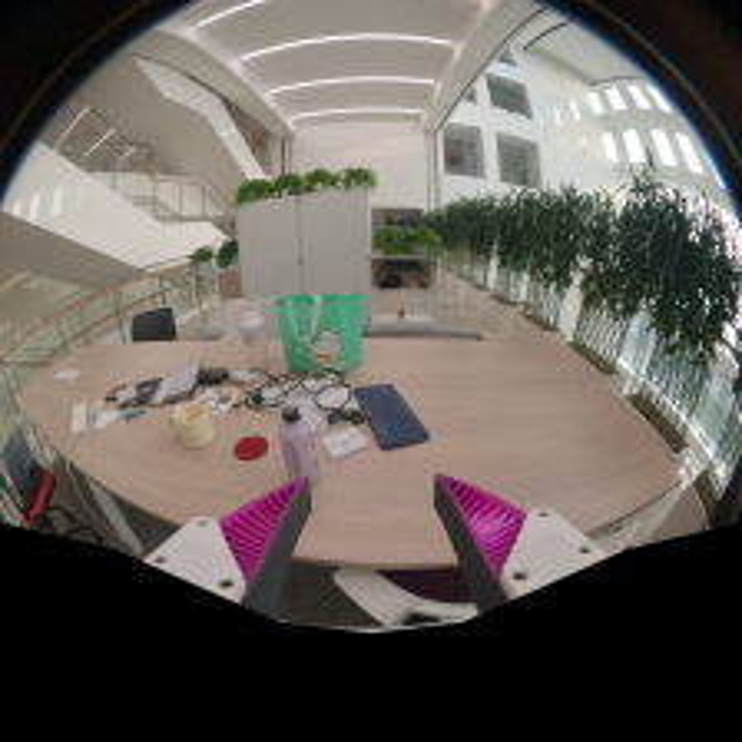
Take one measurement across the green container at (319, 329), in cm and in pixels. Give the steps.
Actual size ≈ 23.1 cm
Edge pixels: (319, 296), (319, 366)
Size in pixels = 366 − 296 = 70 px
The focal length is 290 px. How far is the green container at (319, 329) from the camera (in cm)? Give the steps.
Depth = focal length × actual size ÷ size in pixels = 290 × 23.1 ÷ 70 = 95.7 cm
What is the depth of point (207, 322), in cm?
377.9
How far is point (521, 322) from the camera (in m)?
2.943
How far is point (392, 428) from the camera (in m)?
0.703
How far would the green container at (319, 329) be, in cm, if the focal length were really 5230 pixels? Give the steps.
Depth = focal length × actual size ÷ size in pixels = 5230 × 23.1 ÷ 70 = 1725.9 cm
